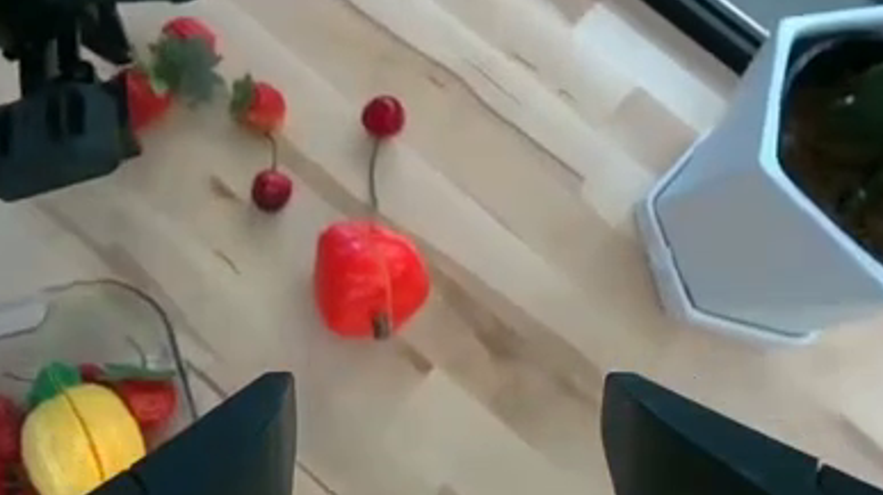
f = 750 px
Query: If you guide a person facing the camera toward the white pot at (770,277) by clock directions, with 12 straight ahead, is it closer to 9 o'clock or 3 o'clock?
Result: 9 o'clock
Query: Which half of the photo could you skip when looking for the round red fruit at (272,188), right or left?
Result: right
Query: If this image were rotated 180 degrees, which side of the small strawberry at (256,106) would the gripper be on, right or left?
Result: left
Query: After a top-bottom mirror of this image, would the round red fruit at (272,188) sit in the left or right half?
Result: left
